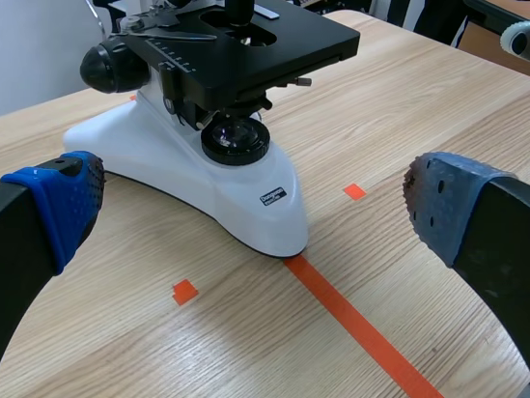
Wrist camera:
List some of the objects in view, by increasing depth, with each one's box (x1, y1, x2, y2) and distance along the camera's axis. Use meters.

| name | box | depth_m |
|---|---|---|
| orange tape | [284, 255, 443, 398] | 0.285 |
| orange tape | [173, 279, 199, 305] | 0.331 |
| orange tape | [344, 184, 366, 200] | 0.418 |

